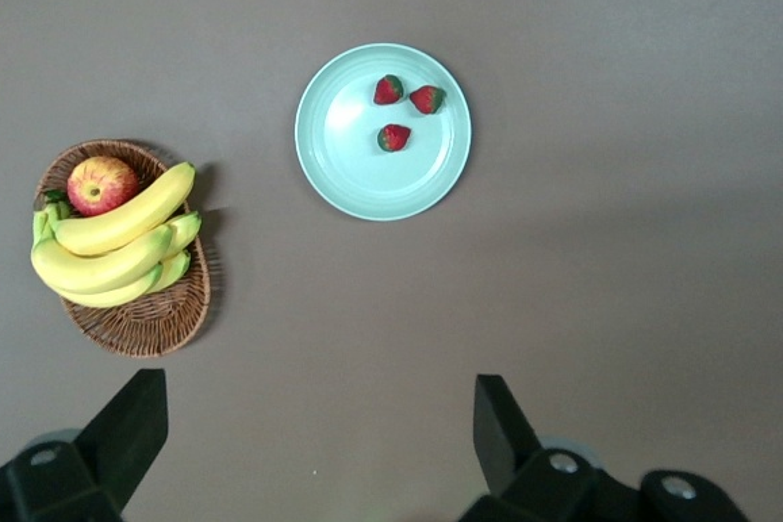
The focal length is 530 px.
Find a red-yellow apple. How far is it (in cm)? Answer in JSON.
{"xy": [102, 183], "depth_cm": 59.3}
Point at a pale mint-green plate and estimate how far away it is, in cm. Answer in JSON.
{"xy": [375, 185], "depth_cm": 62.3}
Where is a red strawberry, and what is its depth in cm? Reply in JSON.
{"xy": [394, 135], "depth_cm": 58.6}
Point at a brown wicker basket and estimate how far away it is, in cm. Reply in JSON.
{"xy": [153, 325], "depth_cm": 67.8}
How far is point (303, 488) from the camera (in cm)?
70.7
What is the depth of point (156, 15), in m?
0.62
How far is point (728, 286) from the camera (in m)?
0.60
